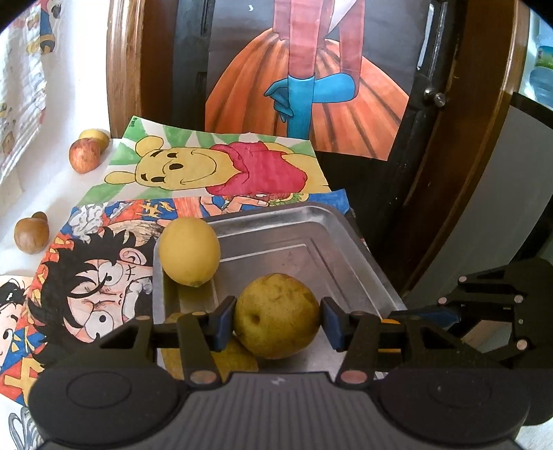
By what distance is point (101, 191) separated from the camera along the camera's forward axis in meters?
0.304

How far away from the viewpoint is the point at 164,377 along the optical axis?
2.12 inches

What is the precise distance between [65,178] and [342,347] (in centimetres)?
46.7

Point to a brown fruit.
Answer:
(31, 234)

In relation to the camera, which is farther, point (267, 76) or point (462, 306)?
point (267, 76)

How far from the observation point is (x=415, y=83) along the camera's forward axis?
59.1 cm

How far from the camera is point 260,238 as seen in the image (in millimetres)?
262

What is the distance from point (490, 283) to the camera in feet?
0.442

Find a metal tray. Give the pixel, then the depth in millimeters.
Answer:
(297, 242), 262 millimeters

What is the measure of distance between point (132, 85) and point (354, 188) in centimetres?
73.2

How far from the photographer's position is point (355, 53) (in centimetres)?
53.2

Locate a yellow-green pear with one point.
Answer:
[277,315]

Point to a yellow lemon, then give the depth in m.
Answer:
(189, 254), 0.190 m

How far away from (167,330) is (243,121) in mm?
666

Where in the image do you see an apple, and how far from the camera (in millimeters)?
(84,155), 313 millimeters

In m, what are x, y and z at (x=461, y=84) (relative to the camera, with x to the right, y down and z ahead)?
(0.552, -0.467, 0.515)

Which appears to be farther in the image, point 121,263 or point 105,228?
point 105,228

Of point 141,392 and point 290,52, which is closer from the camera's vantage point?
point 141,392

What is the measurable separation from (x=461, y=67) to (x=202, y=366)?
3.009 ft

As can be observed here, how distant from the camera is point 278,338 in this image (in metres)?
0.122

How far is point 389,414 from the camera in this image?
41 millimetres

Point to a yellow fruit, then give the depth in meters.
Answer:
(95, 137), 0.353 meters

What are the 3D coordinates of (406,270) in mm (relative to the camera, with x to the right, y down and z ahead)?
(474, 111, 864)
